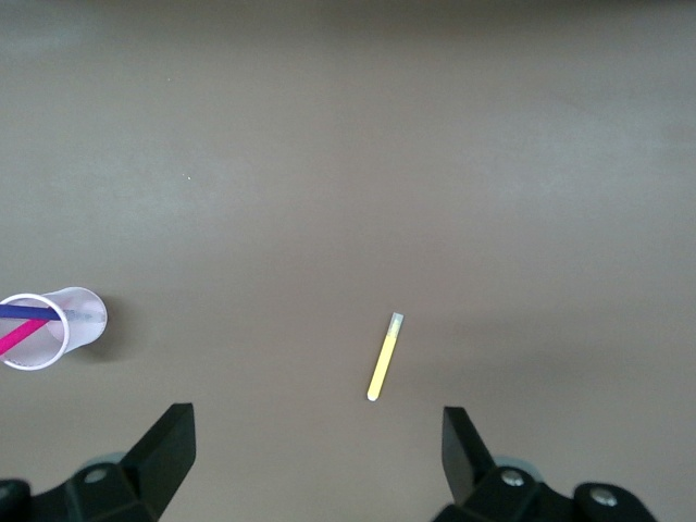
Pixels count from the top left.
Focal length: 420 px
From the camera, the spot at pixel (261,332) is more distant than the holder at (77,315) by 9.0 centimetres.
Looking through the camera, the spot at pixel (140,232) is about 58.5 centimetres away.
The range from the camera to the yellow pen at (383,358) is 61.7 centimetres.
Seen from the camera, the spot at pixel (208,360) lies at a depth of 60.3 centimetres.
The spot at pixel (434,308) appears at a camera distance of 62.2 centimetres.
